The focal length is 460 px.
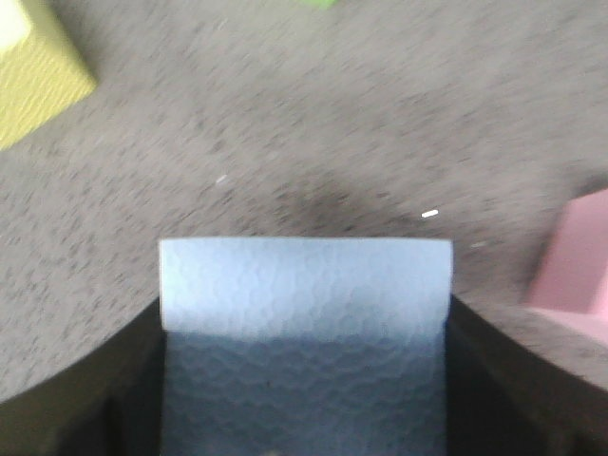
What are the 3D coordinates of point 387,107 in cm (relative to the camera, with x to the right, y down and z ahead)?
(4.5, -5.4, 25.3)

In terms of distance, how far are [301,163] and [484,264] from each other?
0.107m

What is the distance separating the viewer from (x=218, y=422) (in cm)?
9.0

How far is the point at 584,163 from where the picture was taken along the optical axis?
9.61 inches

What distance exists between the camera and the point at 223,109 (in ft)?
0.839

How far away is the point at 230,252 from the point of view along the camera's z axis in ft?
0.306

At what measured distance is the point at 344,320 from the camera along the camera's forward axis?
0.093 meters

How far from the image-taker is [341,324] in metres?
0.093

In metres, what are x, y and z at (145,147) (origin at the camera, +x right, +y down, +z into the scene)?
(-0.086, -0.032, 0.254)

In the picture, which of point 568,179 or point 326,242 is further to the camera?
point 568,179

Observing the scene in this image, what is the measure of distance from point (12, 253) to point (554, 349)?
281 mm

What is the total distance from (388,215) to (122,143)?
148 mm

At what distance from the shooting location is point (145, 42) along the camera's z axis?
26.2 centimetres

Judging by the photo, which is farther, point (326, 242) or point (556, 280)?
point (556, 280)

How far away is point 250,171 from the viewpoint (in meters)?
0.250

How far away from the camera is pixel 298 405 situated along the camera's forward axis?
0.297 ft

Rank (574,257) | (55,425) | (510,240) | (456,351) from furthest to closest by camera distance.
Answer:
(510,240) > (574,257) > (456,351) > (55,425)

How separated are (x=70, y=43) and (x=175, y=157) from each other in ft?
0.279

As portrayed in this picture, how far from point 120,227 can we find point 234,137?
77 mm

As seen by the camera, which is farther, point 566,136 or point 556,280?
point 566,136

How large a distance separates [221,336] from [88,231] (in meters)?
0.184

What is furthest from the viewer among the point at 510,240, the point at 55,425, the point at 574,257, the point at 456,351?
the point at 510,240

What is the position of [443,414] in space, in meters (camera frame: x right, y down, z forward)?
(0.027, 0.041, 0.093)
